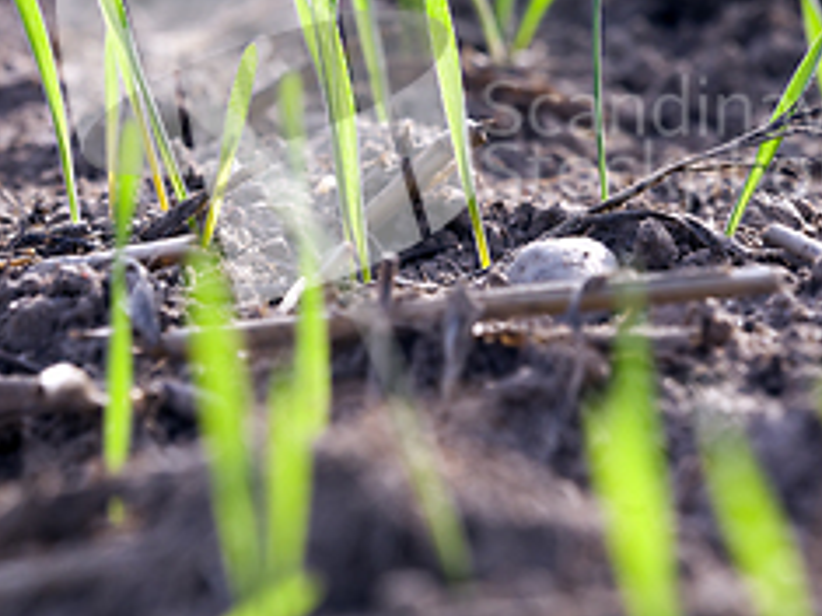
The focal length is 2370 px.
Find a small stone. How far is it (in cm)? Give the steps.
Pixel: (561, 260)
Edges: (508, 267), (613, 257)
Apparent span = √((613 − 508)² + (267 − 257)²) = 105 px
Physical span ≈ 1.5 cm
Distance from the camera = focal length × physical span ÷ apparent span = 2370 × 1.5 ÷ 105 = 33.9 cm
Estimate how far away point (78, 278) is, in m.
0.343
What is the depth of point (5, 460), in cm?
32.3
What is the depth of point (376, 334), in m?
0.315
